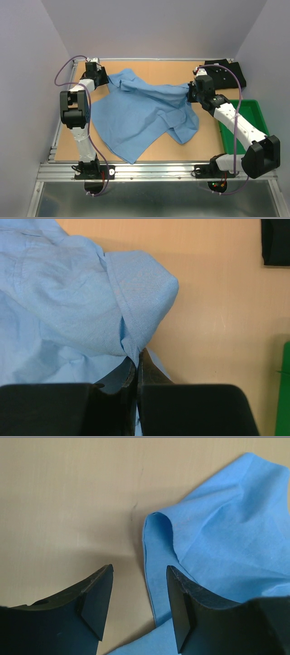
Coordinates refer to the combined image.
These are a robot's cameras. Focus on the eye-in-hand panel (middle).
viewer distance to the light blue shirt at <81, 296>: 0.211 metres
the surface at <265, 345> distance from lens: 0.283 metres
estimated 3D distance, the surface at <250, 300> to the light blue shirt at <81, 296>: 0.259 metres
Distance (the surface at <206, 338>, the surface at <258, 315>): 0.091 metres
